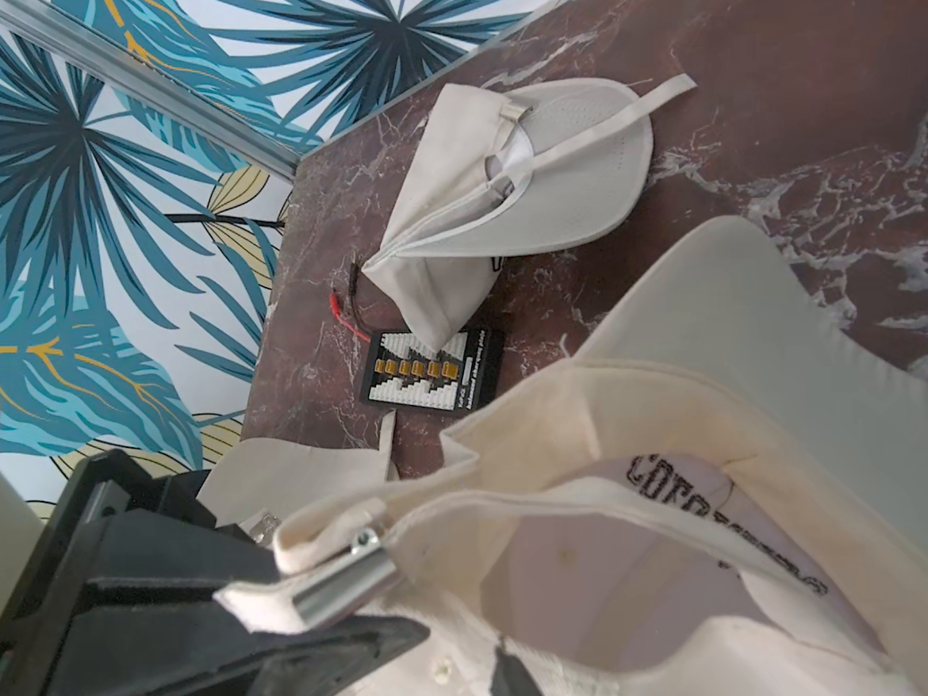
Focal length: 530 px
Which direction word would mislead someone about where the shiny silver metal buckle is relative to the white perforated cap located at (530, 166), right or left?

right

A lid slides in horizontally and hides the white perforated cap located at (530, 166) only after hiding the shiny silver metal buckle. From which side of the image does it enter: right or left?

left

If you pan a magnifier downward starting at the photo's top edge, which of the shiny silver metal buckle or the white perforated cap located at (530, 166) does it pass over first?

the white perforated cap

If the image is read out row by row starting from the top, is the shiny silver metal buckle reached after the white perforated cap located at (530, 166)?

yes

